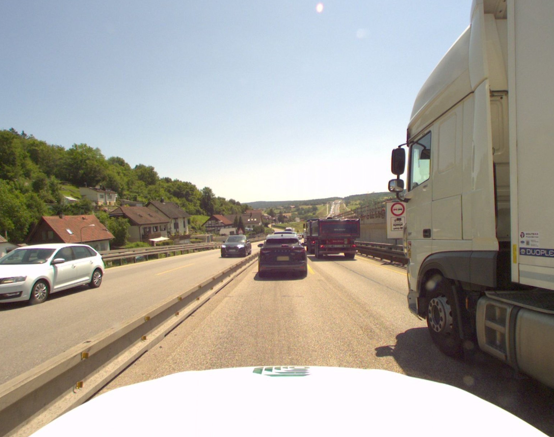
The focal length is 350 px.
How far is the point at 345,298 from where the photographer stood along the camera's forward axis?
814 cm

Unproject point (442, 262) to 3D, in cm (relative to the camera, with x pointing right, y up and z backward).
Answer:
(197, -51, -414)

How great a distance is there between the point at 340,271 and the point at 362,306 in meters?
7.06

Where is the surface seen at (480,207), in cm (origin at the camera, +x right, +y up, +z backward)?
(199, 10, -342)

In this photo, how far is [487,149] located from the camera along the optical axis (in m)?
3.36

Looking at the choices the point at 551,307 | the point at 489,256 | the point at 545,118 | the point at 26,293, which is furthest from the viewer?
the point at 26,293

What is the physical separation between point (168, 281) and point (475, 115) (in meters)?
10.9

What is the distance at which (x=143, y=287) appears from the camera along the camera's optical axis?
1089cm

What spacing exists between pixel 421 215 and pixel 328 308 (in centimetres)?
304

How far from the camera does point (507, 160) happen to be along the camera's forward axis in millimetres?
3028

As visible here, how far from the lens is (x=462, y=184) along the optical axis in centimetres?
379

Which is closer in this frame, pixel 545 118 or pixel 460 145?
pixel 545 118

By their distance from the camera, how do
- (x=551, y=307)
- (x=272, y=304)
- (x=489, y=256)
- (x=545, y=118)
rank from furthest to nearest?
(x=272, y=304) > (x=489, y=256) > (x=551, y=307) > (x=545, y=118)

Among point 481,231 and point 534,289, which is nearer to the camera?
point 534,289

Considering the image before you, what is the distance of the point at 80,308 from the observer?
25.5ft

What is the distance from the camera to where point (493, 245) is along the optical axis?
3.20 meters

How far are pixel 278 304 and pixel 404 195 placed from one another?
3711 millimetres

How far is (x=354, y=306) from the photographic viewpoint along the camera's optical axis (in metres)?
7.26

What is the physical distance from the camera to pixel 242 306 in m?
7.50

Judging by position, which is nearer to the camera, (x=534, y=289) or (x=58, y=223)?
(x=534, y=289)

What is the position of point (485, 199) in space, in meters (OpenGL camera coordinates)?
(1.98, 0.17, -3.34)

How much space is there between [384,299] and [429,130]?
444 cm

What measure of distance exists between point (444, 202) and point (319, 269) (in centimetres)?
1146
